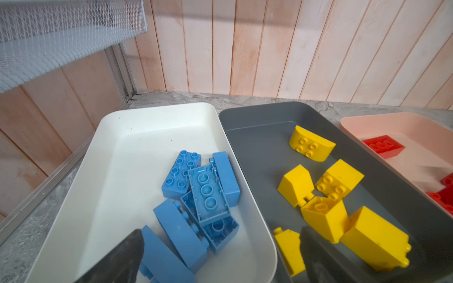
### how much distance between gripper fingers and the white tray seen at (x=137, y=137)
Looks like 253 millimetres.

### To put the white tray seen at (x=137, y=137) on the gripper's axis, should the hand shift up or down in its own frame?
It's down.

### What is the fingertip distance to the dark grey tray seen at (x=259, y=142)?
216 millimetres in a straight line.

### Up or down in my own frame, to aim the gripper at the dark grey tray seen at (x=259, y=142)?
You'd move down.

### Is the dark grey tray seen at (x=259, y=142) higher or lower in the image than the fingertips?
The dark grey tray seen at (x=259, y=142) is higher in the image.

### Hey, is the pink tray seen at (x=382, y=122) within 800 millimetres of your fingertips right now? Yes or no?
yes

